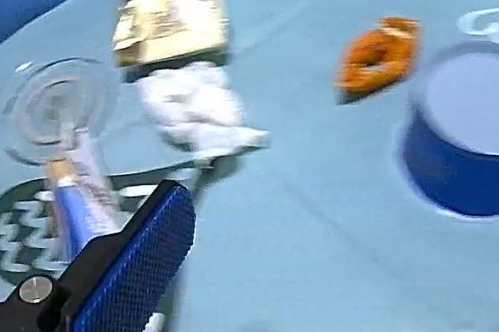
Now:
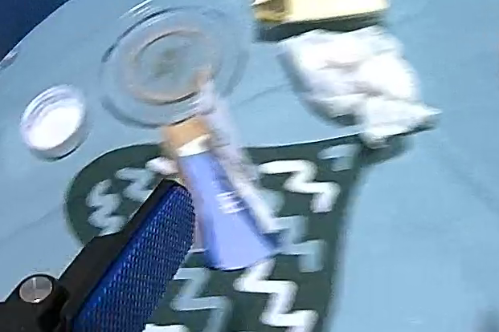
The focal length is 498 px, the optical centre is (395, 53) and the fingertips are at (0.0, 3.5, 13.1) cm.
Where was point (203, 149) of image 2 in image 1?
[74, 181]
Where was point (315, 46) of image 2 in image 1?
[160, 82]
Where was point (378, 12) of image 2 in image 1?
[217, 46]
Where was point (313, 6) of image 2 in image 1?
[163, 46]
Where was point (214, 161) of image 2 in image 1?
[81, 190]
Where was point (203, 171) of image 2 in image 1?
[74, 199]
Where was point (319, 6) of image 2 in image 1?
[168, 46]
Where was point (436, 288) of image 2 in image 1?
[266, 293]
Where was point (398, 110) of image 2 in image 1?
[226, 134]
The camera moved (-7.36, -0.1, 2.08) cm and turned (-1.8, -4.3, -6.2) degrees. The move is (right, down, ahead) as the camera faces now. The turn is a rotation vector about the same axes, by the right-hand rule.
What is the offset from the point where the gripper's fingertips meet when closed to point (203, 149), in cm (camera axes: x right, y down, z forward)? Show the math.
Match in image 1: (74, 181)
Lens distortion: too large to triangulate
Depth by eye ~ 21.6 cm
Right of the camera ~ -8.9 cm
Down from the camera ~ 4.5 cm
From the fingertips = (right, down, depth) - fingertips = (-8.9, 4.5, 21.6) - (0.0, 3.5, 13.1) = (-8.9, 1.0, 8.5) cm
Is that point where the fingertips would close? no
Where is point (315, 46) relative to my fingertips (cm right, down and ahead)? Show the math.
Match in image 1: (160, 82)
Lens distortion: too large to triangulate
Depth by eye ~ 24.7 cm
Right of the camera = (x - centre x) * depth / focal length = (315 - 395) * 24.7 / 498 = -4.0 cm
Down from the camera = (y - centre y) * depth / focal length = (46 - 53) * 24.7 / 498 = -0.3 cm
From the fingertips = (right, down, depth) - fingertips = (-4.0, -0.3, 24.7) - (0.0, 3.5, 13.1) = (-4.0, -3.8, 11.6) cm
Is that point where the fingertips would close? no
